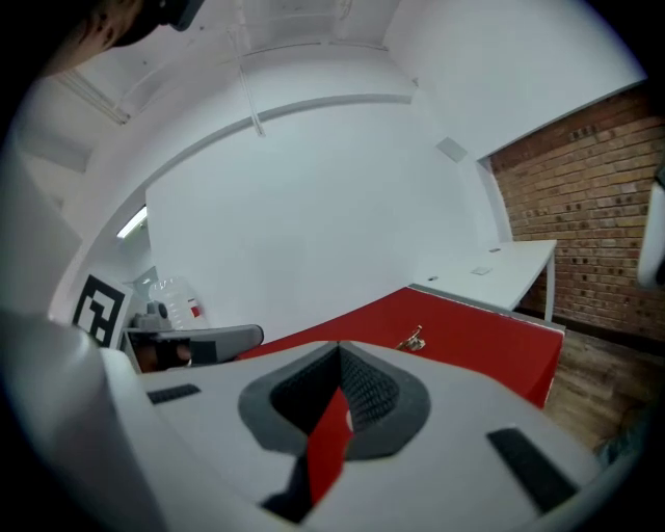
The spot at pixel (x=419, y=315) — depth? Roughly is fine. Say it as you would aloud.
sixty centimetres
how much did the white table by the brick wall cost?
Can't tell from the photo.
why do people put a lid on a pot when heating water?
The lid traps heat and steam, so the water boils sooner.
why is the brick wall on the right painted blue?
It isn't blue, the bricks are bare and brownish-orange.
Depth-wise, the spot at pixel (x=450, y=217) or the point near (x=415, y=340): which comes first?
the point near (x=415, y=340)
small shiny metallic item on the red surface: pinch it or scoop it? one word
Pinch
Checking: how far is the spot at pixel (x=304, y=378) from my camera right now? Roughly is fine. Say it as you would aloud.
seven centimetres
